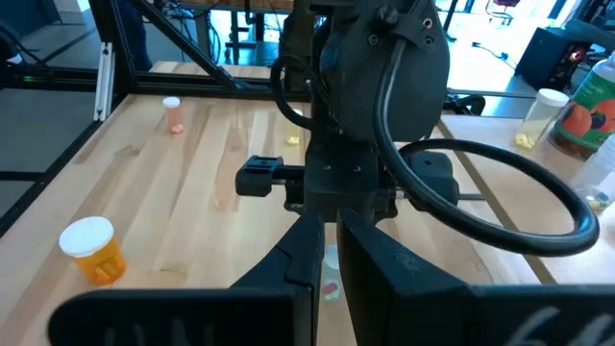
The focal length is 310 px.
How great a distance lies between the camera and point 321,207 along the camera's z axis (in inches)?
8.18

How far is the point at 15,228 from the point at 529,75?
3.778 metres

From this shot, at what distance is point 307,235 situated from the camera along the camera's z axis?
0.081 meters

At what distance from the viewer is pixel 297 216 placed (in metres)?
0.432

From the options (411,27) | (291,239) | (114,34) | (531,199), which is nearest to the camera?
(291,239)

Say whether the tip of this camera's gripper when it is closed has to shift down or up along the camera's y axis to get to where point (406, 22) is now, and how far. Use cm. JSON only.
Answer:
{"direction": "up", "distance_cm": 8.9}

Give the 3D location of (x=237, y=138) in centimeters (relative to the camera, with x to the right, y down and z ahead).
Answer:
(-12.2, -5.9, 56.6)

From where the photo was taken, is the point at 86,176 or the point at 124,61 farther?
the point at 124,61

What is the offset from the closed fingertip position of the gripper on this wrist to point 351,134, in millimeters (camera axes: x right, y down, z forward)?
(14, -38, 56)

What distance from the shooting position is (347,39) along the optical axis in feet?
0.487

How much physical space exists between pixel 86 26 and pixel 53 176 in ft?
12.585

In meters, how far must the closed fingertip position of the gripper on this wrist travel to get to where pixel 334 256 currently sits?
0.291

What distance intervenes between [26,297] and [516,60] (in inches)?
163.72

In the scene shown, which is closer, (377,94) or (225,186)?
(377,94)

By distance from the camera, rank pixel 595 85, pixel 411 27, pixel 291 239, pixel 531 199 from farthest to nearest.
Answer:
pixel 595 85 → pixel 531 199 → pixel 411 27 → pixel 291 239

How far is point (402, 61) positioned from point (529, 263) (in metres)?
0.193

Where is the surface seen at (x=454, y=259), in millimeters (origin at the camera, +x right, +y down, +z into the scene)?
(190, 112, 397)

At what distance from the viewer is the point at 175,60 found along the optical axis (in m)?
0.808

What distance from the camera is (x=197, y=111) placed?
2.068 ft

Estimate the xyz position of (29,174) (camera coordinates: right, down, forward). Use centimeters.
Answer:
(-43.0, 0.5, 48.0)

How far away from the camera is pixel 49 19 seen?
321.1 centimetres

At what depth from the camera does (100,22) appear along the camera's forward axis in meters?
0.570

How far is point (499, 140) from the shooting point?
34.6 cm

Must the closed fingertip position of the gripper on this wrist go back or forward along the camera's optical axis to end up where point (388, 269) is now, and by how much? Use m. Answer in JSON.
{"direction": "back", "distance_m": 0.044}

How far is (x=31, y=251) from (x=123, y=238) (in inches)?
3.87

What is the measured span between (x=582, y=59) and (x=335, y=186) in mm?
3718
